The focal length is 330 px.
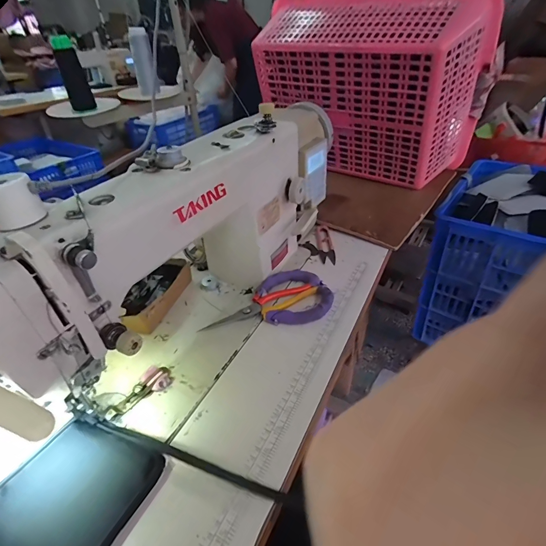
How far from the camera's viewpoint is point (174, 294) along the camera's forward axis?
48.1 cm

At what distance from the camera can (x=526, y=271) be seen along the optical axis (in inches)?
28.66

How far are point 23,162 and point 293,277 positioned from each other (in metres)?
1.97

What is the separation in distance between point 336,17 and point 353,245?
485 mm

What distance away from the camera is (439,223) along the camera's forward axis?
0.77 metres

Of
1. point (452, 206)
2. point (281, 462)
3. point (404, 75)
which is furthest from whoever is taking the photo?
point (452, 206)

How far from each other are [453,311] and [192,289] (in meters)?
0.70

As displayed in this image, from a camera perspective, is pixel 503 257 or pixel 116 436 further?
pixel 503 257

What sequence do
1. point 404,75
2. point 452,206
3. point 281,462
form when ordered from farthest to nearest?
point 452,206, point 404,75, point 281,462

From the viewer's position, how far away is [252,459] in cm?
32.7

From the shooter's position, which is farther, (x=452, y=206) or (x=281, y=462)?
(x=452, y=206)

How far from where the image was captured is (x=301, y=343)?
0.44m

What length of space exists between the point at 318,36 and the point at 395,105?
0.21 m

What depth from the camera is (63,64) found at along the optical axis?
56.2 centimetres

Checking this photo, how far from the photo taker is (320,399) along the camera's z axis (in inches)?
15.00

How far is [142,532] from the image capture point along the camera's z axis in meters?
0.28

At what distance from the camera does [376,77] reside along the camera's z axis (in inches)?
25.52

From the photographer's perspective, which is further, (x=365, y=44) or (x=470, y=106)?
(x=470, y=106)

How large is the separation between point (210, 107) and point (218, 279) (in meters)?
2.50

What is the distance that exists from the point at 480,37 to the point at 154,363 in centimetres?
79.6

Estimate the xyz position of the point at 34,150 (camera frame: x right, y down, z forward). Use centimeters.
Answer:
(-151.6, -78.0, 212.6)

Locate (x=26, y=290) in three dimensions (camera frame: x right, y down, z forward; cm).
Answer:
(-16.9, 1.2, 22.9)

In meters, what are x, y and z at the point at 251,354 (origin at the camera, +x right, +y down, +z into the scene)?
(-0.027, 0.103, 0.424)
